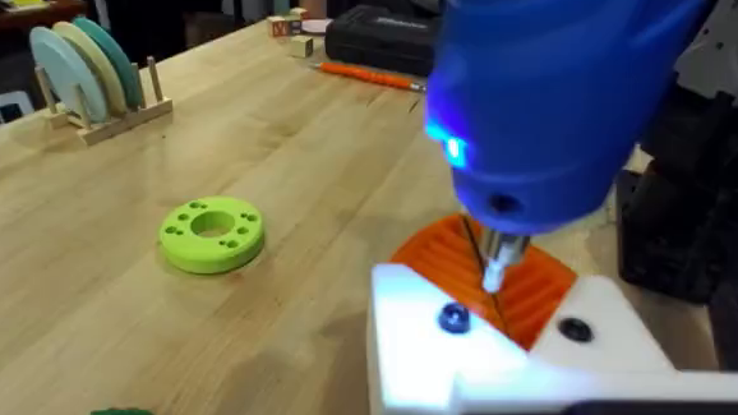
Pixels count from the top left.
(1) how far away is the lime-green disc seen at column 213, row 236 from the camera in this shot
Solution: Approximately 16.4 in
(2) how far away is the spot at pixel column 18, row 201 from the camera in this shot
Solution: Approximately 17.3 in
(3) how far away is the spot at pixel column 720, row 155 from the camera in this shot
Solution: Approximately 14.2 in
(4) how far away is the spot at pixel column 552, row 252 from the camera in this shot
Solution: Approximately 17.7 in
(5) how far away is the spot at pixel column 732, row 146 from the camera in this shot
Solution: Approximately 13.9 in
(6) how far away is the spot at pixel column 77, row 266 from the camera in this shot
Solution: Approximately 14.9 in
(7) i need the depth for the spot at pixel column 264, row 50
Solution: Approximately 33.1 in
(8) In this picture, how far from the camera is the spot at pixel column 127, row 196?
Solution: Approximately 18.1 in
